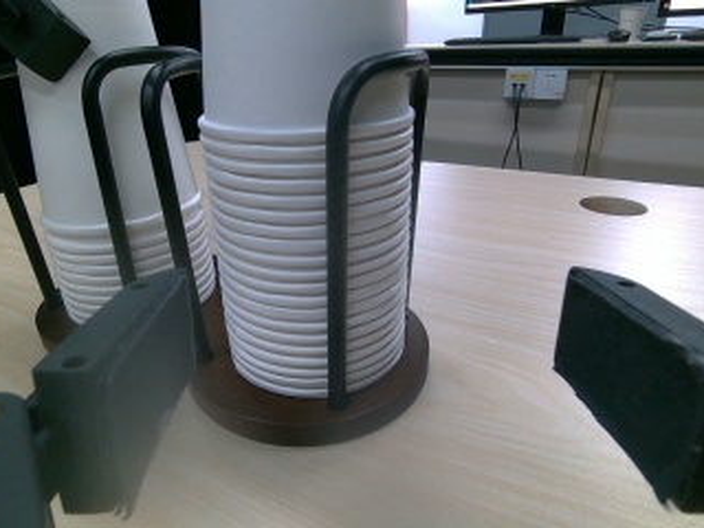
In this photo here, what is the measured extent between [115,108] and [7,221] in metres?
0.29

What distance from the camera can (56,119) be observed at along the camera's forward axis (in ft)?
0.60

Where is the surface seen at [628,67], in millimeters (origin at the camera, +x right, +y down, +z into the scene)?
(729, -521, 1284)

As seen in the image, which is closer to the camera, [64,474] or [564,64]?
[64,474]

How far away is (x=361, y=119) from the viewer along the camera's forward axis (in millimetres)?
143

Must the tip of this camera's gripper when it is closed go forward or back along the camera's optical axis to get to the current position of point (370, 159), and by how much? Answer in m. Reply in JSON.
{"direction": "forward", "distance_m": 0.036}

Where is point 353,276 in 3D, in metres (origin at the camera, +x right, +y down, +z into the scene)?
(0.000, 0.004, 0.161)

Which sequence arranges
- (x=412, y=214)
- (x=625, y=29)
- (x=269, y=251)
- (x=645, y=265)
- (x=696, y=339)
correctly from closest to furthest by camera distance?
(x=696, y=339) < (x=269, y=251) < (x=412, y=214) < (x=645, y=265) < (x=625, y=29)

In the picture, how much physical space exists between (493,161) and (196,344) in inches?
62.93

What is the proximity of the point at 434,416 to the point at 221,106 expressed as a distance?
0.14 meters

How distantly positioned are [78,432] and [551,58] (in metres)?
1.55

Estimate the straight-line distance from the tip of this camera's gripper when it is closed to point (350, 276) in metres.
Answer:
0.05

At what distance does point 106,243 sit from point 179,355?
0.14 m

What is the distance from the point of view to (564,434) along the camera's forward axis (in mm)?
178

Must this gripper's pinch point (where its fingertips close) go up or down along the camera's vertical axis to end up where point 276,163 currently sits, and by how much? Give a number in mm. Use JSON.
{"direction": "up", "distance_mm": 36}

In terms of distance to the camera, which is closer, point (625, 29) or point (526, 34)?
point (625, 29)

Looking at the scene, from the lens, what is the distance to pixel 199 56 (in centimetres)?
17.8

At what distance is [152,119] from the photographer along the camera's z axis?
156 millimetres

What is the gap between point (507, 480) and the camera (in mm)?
159

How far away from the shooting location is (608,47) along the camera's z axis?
128.1cm

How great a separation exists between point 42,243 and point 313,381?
29.7 centimetres

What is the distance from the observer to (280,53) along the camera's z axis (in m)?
0.13

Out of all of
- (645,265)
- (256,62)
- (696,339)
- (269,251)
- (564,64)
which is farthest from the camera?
(564,64)

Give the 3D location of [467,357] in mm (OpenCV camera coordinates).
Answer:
(52, 43, 220)

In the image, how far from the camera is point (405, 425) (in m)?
0.18

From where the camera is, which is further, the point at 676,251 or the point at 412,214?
the point at 676,251

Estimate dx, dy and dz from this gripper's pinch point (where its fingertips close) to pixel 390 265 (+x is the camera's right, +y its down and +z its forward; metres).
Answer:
(0.009, -0.006, 0.059)
